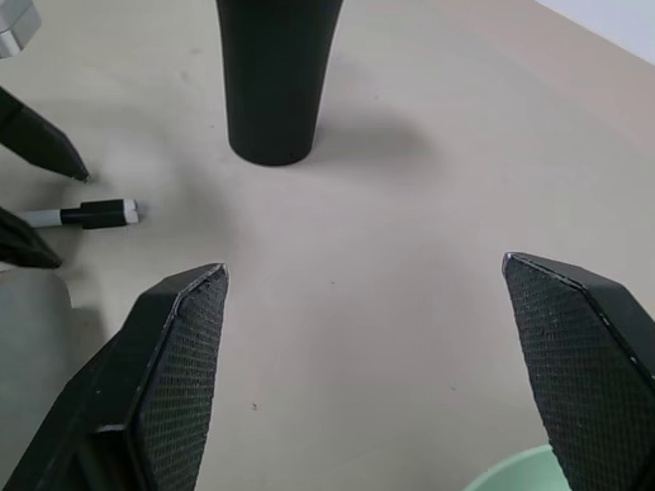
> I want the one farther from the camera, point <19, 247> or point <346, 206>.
point <346, 206>
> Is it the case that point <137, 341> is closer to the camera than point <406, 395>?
yes
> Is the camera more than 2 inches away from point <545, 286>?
yes
